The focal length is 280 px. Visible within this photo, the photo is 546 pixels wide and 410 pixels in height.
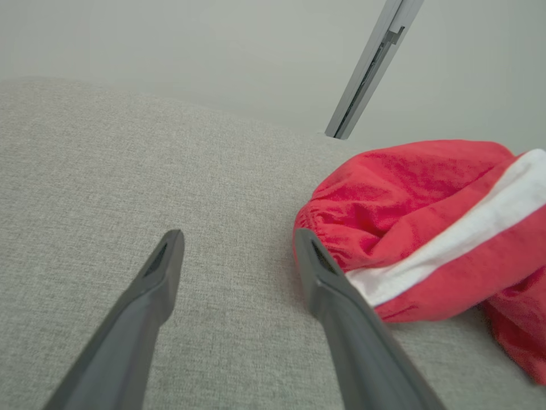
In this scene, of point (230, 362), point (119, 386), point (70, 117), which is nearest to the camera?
point (119, 386)

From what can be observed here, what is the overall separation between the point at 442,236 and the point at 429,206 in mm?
25

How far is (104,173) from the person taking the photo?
202 millimetres

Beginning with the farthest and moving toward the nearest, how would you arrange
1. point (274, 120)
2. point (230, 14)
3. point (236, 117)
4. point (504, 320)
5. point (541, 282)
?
point (274, 120), point (230, 14), point (236, 117), point (504, 320), point (541, 282)

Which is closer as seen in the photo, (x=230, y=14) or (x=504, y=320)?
(x=504, y=320)

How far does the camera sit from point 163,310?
0.08 m

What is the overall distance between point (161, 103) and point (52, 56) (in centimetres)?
49.3

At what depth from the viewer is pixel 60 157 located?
0.668ft

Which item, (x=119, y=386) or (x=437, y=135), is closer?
(x=119, y=386)

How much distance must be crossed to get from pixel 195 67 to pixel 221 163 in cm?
48.9

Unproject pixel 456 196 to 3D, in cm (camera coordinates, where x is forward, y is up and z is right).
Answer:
(17.5, 0.5, 10.8)

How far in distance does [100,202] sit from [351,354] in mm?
183

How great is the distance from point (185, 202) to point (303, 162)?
151 mm

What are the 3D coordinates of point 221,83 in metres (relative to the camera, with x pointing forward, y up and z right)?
(0.665, 0.289, -0.124)

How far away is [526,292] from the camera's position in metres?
0.17

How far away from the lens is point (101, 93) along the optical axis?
1.039ft

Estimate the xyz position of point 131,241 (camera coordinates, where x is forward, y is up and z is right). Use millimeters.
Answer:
(164, -23, -88)

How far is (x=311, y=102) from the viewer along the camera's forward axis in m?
0.71

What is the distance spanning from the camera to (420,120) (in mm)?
757

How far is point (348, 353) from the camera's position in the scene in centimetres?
6.4

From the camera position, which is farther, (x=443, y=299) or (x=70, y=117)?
(x=70, y=117)

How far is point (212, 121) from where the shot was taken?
337mm

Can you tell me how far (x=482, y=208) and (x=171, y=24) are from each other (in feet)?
2.17
